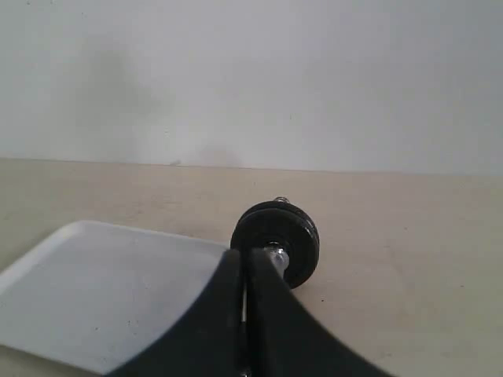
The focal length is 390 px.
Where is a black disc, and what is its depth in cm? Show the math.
Location: (269, 223)
Edges: (245, 214), (317, 263)
Size in the image = sqrt((317 - 245)**2 + (263 - 214)**2) = 87 px
Actual size ~ 9.0 cm
Depth = focal length * actual size / size in the image = 390 * 9.0 / 87 = 40.3 cm
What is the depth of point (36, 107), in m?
0.707
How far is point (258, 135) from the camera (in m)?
0.675
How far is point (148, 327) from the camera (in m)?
0.374
